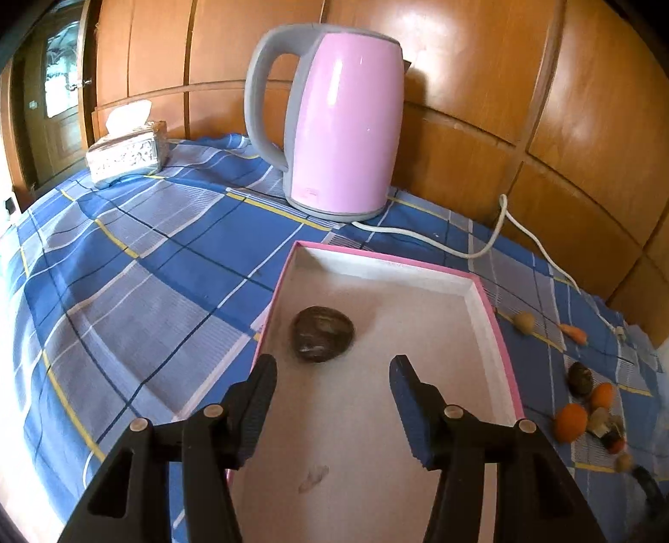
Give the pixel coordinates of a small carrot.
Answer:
(575,333)

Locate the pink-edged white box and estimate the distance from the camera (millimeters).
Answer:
[497,330], 190 millimeters

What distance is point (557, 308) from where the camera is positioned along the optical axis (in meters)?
0.292

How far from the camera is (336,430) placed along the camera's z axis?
5.65 inches

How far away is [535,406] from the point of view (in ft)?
0.567

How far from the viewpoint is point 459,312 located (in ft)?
0.776

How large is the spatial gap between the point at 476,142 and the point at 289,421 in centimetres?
46.2

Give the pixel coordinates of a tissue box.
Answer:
(126, 153)

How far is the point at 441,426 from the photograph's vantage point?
64 millimetres

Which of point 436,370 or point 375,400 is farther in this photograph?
point 436,370

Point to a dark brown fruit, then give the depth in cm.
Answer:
[324,339], 17.0 cm

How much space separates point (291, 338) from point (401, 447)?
10.8 cm

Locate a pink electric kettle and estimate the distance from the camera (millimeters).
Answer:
(338,134), 256 millimeters

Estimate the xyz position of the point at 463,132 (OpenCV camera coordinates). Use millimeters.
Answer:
(213, -236, 357)

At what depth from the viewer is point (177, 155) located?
1.560 ft

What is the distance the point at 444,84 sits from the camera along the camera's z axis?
31.9 cm

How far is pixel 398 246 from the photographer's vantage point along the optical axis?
30.5cm

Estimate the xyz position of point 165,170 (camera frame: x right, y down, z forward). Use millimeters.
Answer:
(-331, -206, 415)

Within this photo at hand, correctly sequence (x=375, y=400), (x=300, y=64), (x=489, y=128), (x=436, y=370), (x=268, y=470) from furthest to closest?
(x=489, y=128) → (x=300, y=64) → (x=436, y=370) → (x=375, y=400) → (x=268, y=470)

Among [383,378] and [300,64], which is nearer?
[383,378]

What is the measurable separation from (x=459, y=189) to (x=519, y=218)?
127 millimetres

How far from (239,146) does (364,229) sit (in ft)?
1.299
